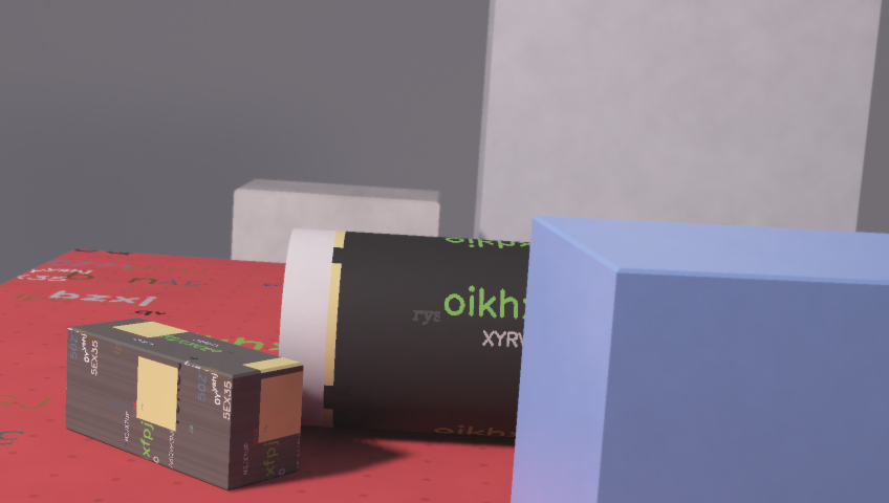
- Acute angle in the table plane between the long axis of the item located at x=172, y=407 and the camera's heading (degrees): 51 degrees
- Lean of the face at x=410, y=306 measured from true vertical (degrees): 27 degrees
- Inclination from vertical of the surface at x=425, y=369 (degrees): 8 degrees
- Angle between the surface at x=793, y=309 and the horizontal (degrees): 90 degrees
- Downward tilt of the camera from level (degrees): 8 degrees
